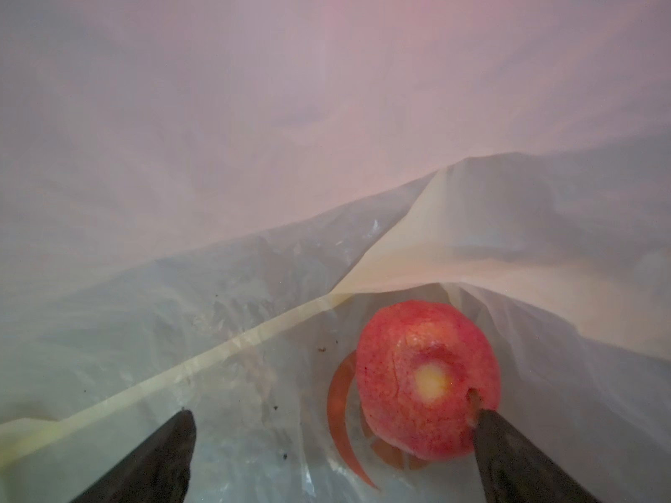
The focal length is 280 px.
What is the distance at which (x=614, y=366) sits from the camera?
14.0 centimetres

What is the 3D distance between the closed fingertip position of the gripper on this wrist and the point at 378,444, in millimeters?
62

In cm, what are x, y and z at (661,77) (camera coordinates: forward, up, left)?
(22.3, 12.6, -25.4)

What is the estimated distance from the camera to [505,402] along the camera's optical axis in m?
0.139

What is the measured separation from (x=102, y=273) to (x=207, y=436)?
0.464 ft

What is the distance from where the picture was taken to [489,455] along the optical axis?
0.274 ft

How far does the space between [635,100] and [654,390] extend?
0.201m

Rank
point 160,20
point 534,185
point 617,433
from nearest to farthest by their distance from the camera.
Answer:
point 617,433
point 534,185
point 160,20

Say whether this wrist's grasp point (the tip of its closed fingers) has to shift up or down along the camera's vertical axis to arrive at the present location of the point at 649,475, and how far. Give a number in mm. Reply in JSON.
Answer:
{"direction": "down", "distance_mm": 39}

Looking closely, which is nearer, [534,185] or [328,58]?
[534,185]

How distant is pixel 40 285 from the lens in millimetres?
208

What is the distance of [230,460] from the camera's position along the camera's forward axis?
14.3 centimetres

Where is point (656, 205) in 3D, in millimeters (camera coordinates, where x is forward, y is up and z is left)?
(175, 26, -199)

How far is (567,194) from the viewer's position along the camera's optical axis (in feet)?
0.611

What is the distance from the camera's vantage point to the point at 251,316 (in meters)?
0.174

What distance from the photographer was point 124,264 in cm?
20.8

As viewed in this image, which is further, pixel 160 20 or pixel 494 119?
pixel 160 20

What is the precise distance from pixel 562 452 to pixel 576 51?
0.285m

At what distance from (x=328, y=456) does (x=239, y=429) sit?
49 mm

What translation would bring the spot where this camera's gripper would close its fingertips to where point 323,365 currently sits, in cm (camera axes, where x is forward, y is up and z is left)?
(6.3, -0.7, 0.7)

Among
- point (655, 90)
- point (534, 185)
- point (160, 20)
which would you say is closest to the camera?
point (534, 185)

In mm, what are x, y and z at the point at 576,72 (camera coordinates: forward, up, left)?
(237, 138, -199)

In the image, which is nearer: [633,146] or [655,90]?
[633,146]

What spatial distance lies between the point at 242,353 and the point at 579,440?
17.5 centimetres

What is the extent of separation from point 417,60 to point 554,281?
0.206m

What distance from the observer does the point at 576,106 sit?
22.2 centimetres

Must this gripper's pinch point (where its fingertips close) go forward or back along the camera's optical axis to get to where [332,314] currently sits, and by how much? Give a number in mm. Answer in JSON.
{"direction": "forward", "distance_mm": 75}
